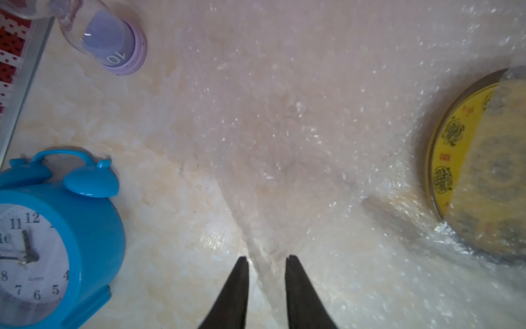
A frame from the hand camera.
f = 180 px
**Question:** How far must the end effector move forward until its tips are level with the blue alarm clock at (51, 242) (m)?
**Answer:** 0.034 metres

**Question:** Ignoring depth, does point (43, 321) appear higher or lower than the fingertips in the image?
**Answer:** lower

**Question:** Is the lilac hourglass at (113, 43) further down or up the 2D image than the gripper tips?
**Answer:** up

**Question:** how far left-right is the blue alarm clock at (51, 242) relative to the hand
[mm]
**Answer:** left by 158 millimetres

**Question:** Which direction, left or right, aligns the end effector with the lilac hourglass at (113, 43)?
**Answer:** left

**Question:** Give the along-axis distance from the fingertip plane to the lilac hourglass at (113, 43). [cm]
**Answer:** 10.8 centimetres

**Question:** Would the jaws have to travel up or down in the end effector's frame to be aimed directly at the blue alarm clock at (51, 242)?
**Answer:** down

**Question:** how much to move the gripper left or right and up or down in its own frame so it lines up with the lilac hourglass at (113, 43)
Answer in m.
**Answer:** left by 0.120 metres, then up by 0.101 metres

